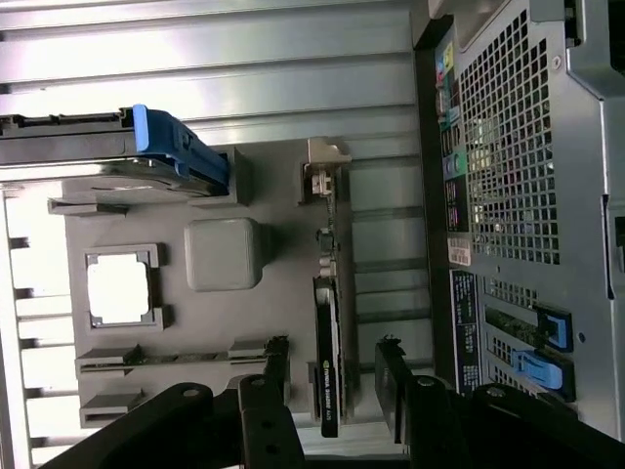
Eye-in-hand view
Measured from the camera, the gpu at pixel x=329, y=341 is 219 millimetres away.
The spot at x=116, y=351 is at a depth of 287 millimetres.
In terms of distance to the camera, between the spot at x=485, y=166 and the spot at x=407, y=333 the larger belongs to the spot at x=407, y=333.
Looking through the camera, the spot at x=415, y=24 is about 270 millimetres away.
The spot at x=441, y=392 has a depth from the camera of 99 millimetres.
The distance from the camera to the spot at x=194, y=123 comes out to 298 millimetres.
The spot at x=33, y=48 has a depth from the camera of 297 millimetres.
